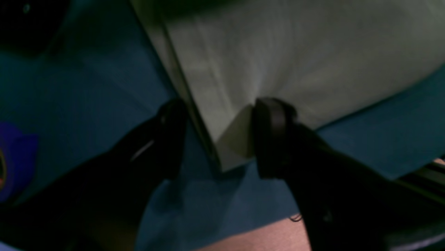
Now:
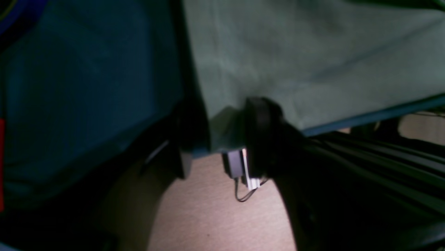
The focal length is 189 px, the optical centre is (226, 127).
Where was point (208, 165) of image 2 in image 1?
hidden
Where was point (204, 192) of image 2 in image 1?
hidden
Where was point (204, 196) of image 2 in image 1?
hidden
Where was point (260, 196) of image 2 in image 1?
hidden
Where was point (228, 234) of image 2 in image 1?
out of view
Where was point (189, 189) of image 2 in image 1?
hidden
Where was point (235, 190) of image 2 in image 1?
hidden
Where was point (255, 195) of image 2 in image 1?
hidden
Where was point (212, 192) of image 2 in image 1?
hidden
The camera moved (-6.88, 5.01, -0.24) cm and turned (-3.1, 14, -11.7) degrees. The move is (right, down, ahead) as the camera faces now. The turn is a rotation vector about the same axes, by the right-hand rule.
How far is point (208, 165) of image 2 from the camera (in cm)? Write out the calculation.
In image 1: hidden, so can't triangulate
Depth by eye ≈ 89.1 cm
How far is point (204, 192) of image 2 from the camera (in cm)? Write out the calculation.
In image 1: hidden, so can't triangulate
Depth by eye ≈ 91.3 cm
